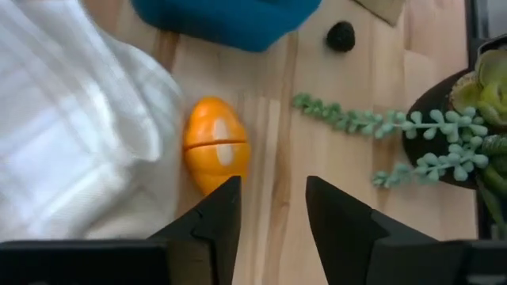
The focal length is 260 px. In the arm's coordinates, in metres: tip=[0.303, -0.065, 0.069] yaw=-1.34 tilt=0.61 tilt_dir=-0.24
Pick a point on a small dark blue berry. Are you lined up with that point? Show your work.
Small dark blue berry: pixel (341, 39)
Spot straight below the gripper: (234, 191)
Gap right in the picture ≈ 0.092 m
Gap up in the picture ≈ 0.133 m
Picture right, in the arm's axes = (cos(yaw), sin(yaw)) = (cos(-1.34), sin(-1.34)) = (0.229, -0.973)
Picture up, in the arm's axes = (-sin(yaw), cos(yaw)) = (0.973, 0.229)
Move = gap right * picture right + gap up * picture up = 0.092 * (0.229, -0.973) + 0.133 * (0.973, 0.229) = (0.150, -0.059) m
New position = tip + move = (0.303, -0.065) + (0.150, -0.059) = (0.453, -0.124) m
Distance to move = sqrt(0.150^2 + (-0.059)^2) = 0.161 m
Lined up (within 0.02 m)? 0.161 >= 0.02, so no
